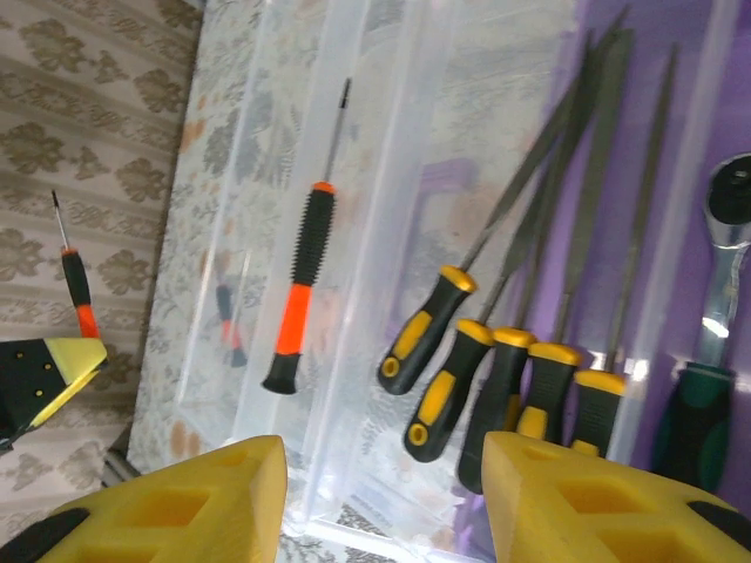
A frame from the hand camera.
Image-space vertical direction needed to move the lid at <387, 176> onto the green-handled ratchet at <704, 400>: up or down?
down
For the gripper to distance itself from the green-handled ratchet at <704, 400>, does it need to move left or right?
left
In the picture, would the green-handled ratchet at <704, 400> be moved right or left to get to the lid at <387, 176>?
left
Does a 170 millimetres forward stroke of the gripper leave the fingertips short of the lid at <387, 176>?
no
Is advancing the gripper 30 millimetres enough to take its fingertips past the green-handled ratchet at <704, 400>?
no
